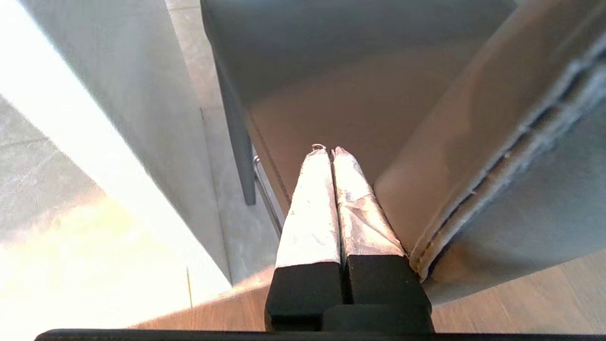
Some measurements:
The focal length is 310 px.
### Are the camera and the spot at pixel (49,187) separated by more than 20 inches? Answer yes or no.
Yes.

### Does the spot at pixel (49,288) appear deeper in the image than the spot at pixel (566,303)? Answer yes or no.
No.

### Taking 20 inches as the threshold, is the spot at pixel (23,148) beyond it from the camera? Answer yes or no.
Yes.

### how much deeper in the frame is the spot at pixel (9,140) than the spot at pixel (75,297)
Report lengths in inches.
8.4

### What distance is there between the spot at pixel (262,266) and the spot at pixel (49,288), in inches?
19.7

